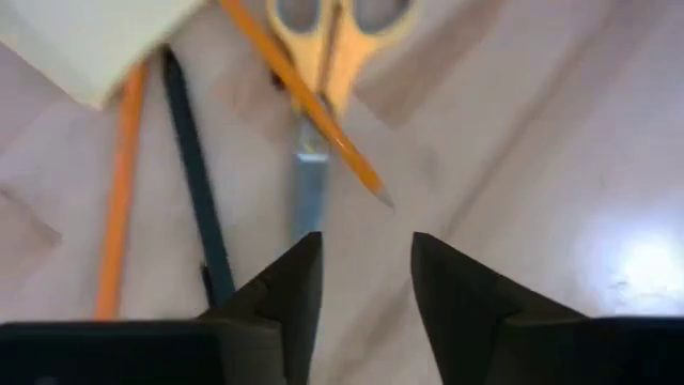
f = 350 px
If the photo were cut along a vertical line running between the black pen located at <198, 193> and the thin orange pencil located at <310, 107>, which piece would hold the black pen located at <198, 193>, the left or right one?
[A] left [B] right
A
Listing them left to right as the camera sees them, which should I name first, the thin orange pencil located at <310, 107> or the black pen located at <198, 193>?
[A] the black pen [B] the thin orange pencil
A
